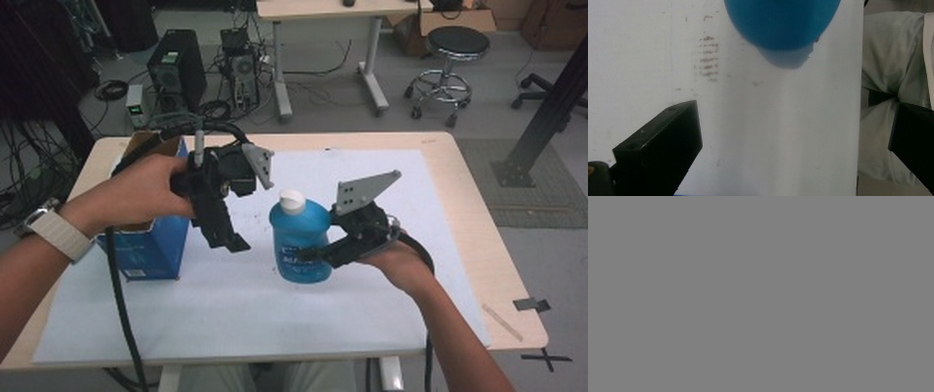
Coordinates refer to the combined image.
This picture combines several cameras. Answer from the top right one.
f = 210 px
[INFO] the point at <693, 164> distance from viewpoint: 35.1 centimeters
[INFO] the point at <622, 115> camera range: 36.5 centimeters
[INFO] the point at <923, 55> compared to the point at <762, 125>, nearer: The point at <762, 125>
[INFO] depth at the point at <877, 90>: 50.1 centimeters
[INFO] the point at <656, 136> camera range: 7.0 centimeters
